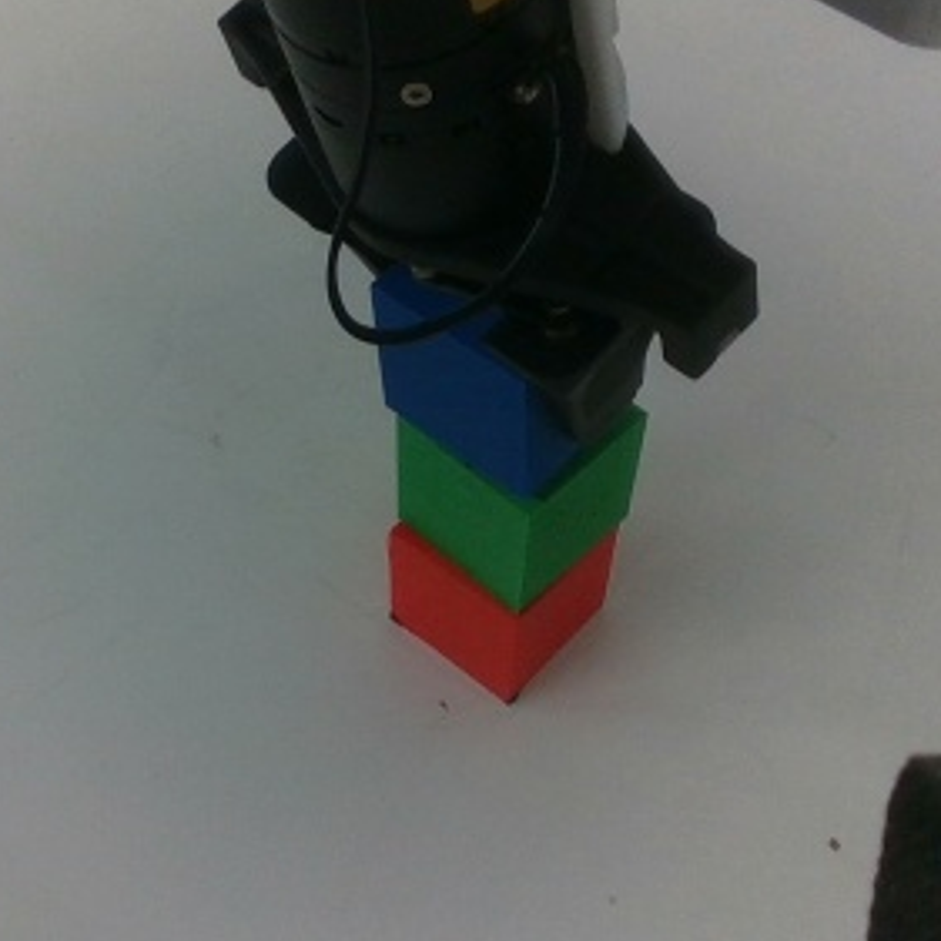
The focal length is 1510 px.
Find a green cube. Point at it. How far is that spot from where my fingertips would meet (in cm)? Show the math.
Where the fingertips would meet: at (402, 888), depth ≈ 11.9 cm
Green cube: at (514, 537), depth ≈ 40.9 cm
Forward = object depth − fingertip depth = 40.9 − 11.9 = 29.0 cm
Right of the fingertips ≈ 4.8 cm
Down from the fingertips ≈ -1.6 cm
Distance = √(forward² + right² + down²) = √(29.0² + 4.8² + (-1.6)²) = 29.4 cm
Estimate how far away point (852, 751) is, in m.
0.462
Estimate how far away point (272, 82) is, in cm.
32.9
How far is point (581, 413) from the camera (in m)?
0.352
